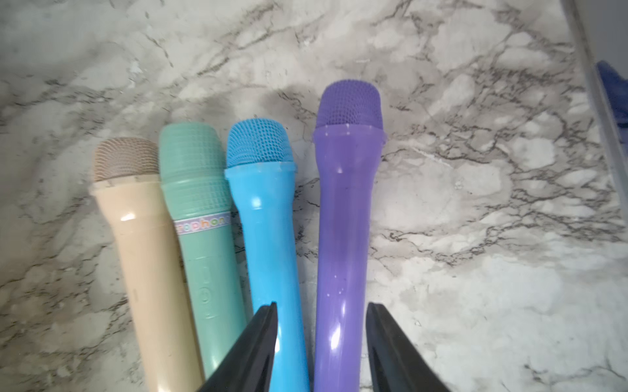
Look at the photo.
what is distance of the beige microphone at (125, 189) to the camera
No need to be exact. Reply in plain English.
Estimated at 14 centimeters.
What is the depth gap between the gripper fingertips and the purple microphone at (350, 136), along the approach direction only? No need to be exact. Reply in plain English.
Roughly 7 centimeters ahead of the tips.
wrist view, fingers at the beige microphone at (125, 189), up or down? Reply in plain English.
Move the hand up.
